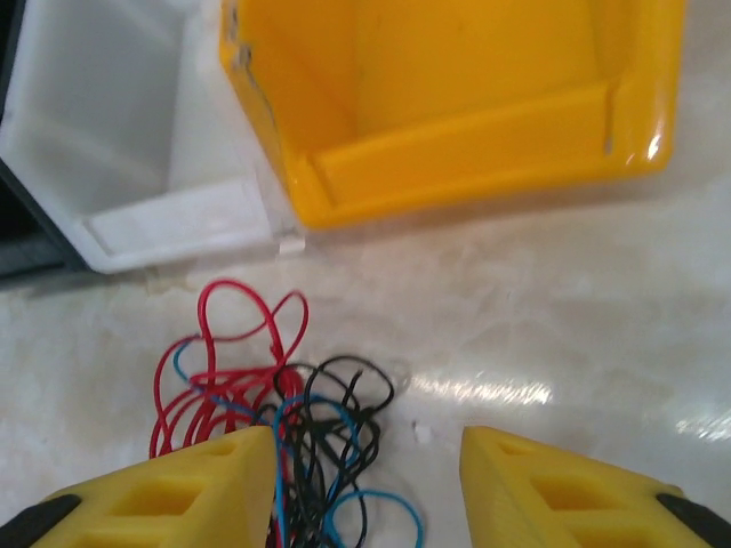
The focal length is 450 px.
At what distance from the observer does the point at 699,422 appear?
131 millimetres

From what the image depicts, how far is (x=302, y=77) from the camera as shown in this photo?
0.161 m

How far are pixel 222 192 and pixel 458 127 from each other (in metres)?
0.096

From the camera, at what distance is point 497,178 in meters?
0.144

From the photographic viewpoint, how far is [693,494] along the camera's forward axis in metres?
0.128

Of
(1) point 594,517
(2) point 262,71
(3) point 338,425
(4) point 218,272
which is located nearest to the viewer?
(1) point 594,517

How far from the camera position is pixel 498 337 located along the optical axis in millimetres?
161

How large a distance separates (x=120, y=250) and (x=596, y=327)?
20.3 cm

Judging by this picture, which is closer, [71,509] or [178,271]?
[71,509]

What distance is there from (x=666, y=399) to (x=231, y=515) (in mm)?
132

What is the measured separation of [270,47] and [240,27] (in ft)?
0.039

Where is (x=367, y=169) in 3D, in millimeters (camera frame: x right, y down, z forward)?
(1, -38, 155)

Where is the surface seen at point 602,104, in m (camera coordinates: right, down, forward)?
(0.066, -0.048, 0.123)

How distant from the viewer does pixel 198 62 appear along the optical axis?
263 mm

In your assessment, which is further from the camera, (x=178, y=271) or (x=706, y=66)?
(x=178, y=271)

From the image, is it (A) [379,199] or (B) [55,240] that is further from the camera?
(B) [55,240]

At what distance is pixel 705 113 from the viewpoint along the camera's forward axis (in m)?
0.148

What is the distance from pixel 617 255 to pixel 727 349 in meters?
0.041

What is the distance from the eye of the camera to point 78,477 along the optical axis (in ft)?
0.783

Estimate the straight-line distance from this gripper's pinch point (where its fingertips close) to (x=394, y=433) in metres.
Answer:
0.081

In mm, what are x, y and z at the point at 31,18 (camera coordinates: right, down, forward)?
(-149, -116, 198)

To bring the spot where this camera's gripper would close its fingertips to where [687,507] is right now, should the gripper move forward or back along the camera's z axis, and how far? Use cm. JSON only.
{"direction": "back", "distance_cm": 3.3}

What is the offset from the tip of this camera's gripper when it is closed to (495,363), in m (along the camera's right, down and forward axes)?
(0.045, -0.005, 0.066)

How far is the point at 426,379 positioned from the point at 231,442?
0.328 feet

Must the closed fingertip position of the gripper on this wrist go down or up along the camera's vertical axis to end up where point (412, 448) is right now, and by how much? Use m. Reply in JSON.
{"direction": "down", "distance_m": 0.027}

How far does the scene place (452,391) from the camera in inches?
6.46

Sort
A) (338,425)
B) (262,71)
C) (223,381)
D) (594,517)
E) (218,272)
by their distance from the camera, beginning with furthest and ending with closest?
(218,272)
(223,381)
(338,425)
(262,71)
(594,517)
